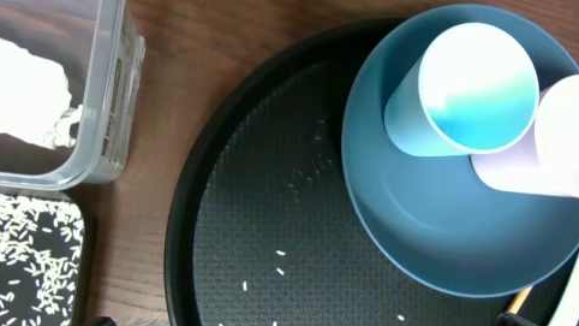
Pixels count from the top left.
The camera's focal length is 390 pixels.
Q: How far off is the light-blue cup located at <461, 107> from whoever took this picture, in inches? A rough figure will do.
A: approx. 11 inches
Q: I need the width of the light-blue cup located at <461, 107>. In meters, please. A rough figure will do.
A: approx. 0.08 meters
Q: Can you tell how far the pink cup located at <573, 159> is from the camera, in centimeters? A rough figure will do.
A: approx. 23 centimeters
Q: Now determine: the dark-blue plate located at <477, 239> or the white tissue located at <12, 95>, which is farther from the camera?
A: the dark-blue plate
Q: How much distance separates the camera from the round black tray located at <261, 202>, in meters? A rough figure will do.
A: approx. 0.28 meters
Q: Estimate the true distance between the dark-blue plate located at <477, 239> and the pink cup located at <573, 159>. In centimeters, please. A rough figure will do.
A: approx. 9 centimeters
